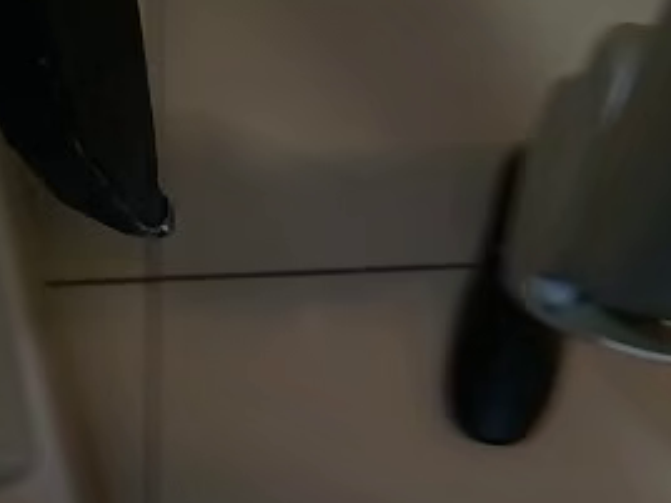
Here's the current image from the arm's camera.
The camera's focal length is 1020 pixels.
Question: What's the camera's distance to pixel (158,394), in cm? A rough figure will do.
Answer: Approximately 63 centimeters.

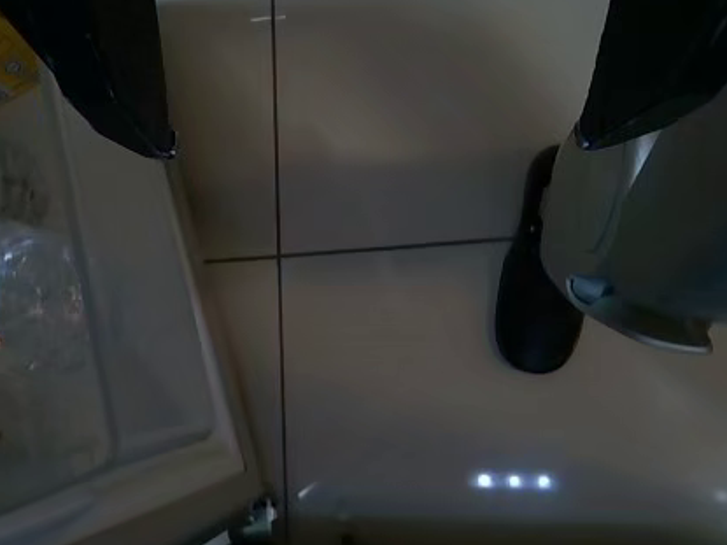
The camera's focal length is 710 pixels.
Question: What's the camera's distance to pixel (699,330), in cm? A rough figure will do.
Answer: Approximately 24 centimeters.

